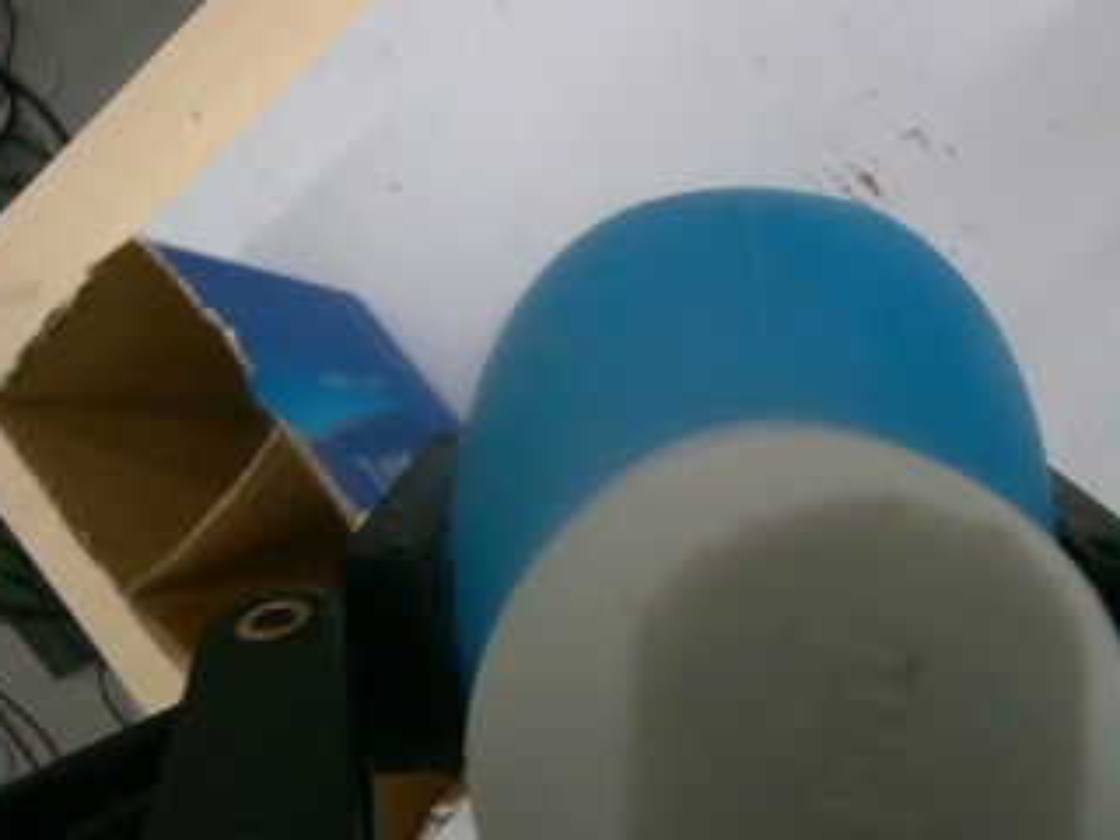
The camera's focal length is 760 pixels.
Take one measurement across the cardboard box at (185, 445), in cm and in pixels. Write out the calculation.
Physical size: about 17.9 cm
Edge pixels: (73, 535), (361, 307)
Size in the image = sqrt((361 - 73)^2 + (535 - 307)^2) = 367 px
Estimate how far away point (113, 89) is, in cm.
118.9
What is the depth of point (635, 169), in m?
0.419
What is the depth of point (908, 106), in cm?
39.7
